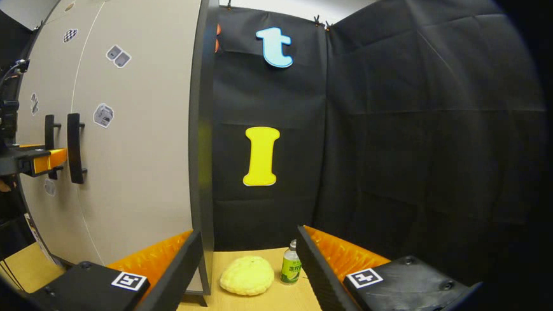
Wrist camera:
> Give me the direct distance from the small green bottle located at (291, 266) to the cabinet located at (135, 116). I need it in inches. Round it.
25 inches
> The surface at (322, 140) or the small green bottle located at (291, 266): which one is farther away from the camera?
The surface at (322, 140)
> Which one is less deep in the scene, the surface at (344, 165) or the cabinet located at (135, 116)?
The cabinet located at (135, 116)
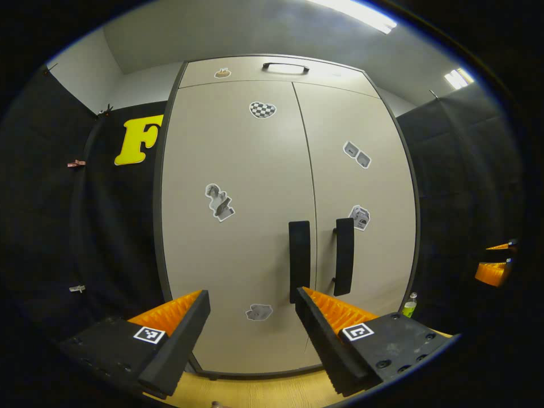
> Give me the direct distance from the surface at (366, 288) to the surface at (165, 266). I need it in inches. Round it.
15 inches
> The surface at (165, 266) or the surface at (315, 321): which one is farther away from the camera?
The surface at (165, 266)
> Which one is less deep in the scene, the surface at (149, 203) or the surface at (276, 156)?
The surface at (276, 156)
